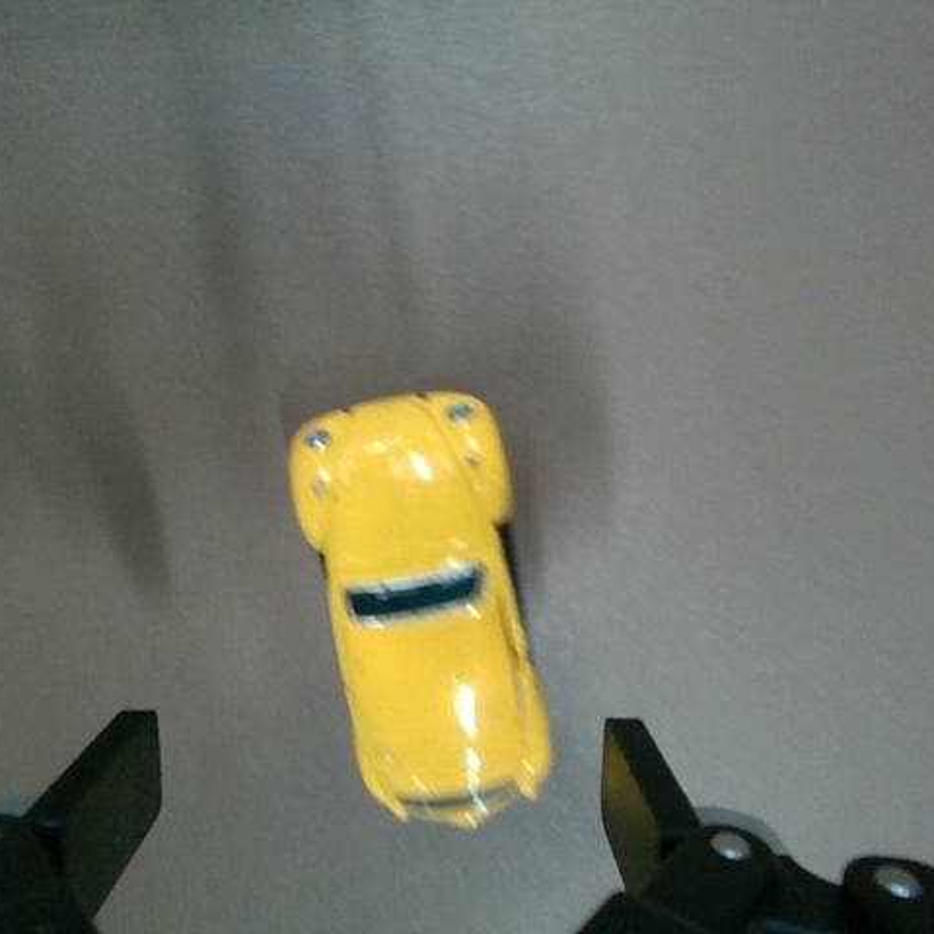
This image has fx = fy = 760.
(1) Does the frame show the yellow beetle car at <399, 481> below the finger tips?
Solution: no
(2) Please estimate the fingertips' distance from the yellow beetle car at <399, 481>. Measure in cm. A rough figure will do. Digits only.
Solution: 6
